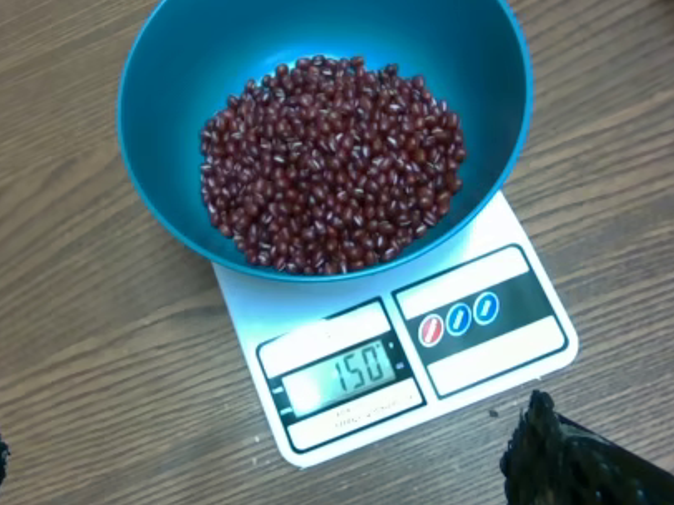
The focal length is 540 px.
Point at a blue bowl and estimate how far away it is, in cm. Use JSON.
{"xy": [390, 2], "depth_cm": 26.3}
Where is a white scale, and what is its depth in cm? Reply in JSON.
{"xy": [380, 349], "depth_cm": 26.4}
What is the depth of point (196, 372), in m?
0.292
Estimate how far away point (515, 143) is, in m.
0.196
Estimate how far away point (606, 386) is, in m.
0.260
